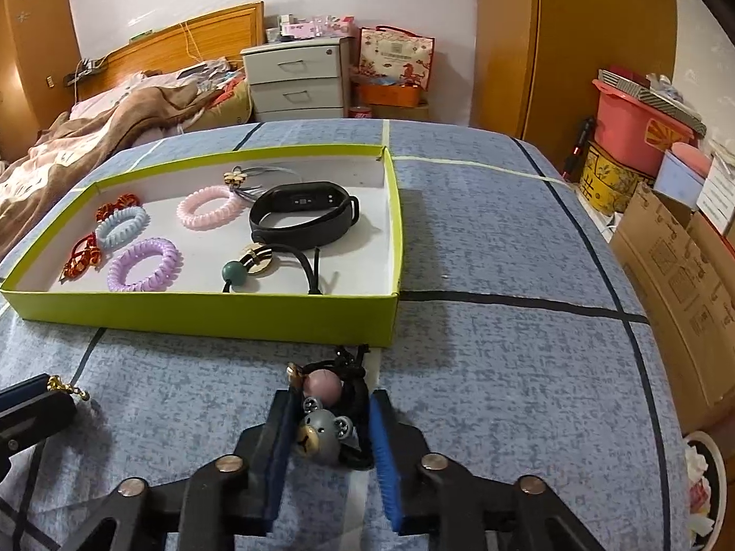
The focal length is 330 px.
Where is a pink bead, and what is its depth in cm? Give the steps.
Location: (323, 385)
Endpoints: (306, 376), (340, 396)
Size in pixels = √((340 - 306)² + (396 - 376)²) = 39 px
True size ≈ 1.4 cm
Distance from the camera = focal length · true size / size in pixels = 330 · 1.4 / 39 = 11.8 cm
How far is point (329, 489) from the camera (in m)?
0.106
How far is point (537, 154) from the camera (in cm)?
27.5
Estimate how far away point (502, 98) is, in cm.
83.2
